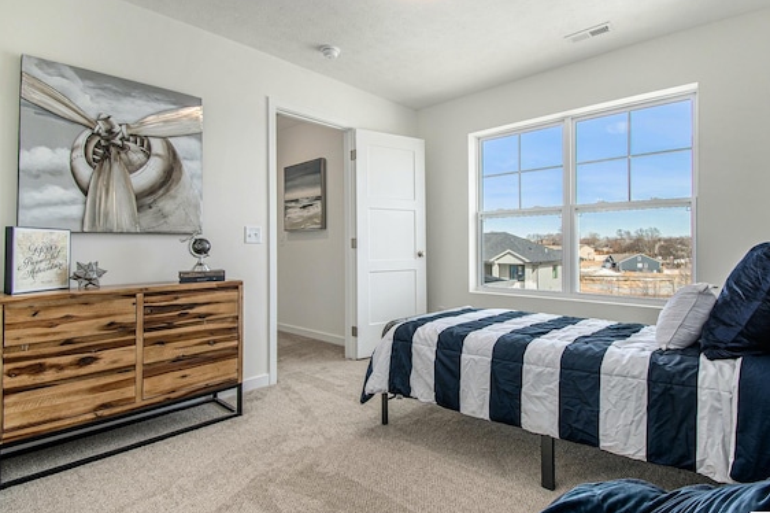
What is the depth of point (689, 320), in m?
1.81
